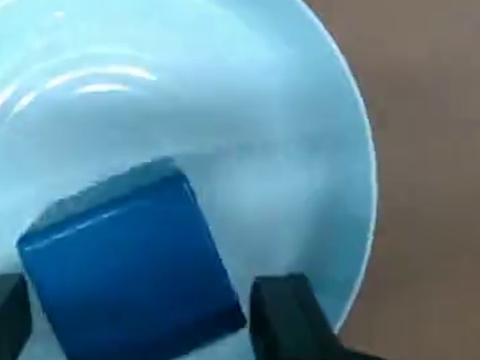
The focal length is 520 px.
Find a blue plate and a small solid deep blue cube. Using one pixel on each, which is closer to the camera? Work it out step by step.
Blue plate: at (70, 51), depth: about 18.7 cm
Small solid deep blue cube: at (123, 265), depth: about 14.2 cm
Compare the depths: 14.2 < 18.7
Closer to the camera: small solid deep blue cube
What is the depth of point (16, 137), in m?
0.186
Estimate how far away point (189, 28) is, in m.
0.191
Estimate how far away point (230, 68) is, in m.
0.193
